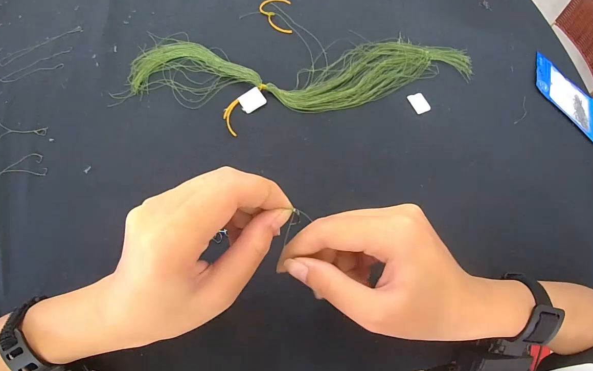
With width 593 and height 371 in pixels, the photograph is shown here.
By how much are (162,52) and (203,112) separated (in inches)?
3.65

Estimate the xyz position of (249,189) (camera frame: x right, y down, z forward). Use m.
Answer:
(-0.020, 0.002, 0.134)

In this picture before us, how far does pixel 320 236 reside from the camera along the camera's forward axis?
0.529ft

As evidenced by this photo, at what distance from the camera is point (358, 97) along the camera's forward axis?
275mm

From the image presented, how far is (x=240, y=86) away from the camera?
268 millimetres

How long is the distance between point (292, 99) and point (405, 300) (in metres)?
0.191

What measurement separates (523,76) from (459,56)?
10.9cm

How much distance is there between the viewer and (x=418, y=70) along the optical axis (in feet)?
0.966

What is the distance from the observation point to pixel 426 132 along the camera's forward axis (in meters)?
0.271

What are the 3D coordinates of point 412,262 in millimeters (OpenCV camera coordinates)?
(56, 37, 140)

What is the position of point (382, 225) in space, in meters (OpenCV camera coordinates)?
(0.042, 0.020, 0.149)

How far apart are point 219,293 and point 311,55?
9.32 inches

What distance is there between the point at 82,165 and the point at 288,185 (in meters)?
0.182

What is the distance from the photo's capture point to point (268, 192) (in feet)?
0.473

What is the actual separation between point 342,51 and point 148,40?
0.680 feet

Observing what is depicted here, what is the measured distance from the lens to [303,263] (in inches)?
6.41

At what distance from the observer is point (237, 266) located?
0.472 feet

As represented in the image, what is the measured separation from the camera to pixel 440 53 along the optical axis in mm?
305
